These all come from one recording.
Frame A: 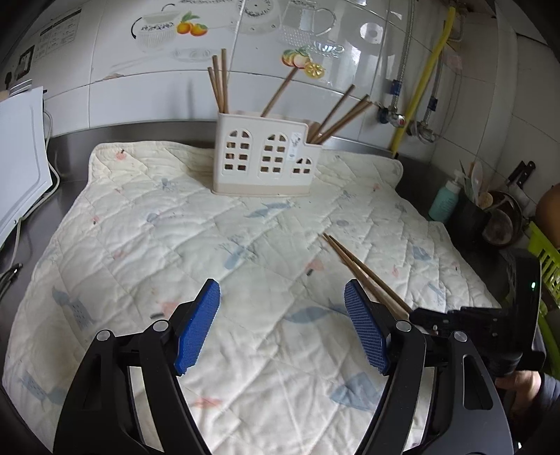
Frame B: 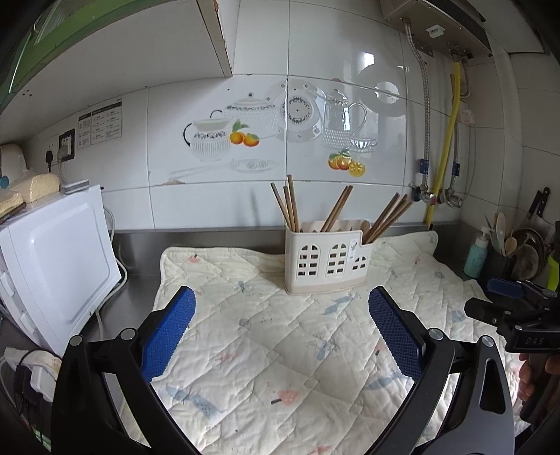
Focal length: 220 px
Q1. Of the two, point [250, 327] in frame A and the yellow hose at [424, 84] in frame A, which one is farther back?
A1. The yellow hose at [424, 84] in frame A

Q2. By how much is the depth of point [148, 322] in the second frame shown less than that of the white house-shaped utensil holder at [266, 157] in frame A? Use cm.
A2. 27.8 cm

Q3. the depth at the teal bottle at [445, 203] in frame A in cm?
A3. 46.3 cm

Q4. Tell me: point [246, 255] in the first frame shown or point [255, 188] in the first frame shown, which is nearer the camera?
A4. Point [246, 255] in the first frame shown

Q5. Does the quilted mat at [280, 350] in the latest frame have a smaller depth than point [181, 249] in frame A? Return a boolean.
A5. False

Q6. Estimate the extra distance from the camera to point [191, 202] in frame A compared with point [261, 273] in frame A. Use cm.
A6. 8.8 cm

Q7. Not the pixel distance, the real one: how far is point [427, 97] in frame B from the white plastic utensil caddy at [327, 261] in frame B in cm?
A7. 50.4 cm

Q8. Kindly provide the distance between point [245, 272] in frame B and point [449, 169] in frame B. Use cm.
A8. 66.2 cm

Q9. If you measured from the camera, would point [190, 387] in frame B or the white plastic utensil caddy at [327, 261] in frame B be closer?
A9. Point [190, 387] in frame B

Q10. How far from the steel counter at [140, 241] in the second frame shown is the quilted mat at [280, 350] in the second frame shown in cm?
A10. 42.9 cm

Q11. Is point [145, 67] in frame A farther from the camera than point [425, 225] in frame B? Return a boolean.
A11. False

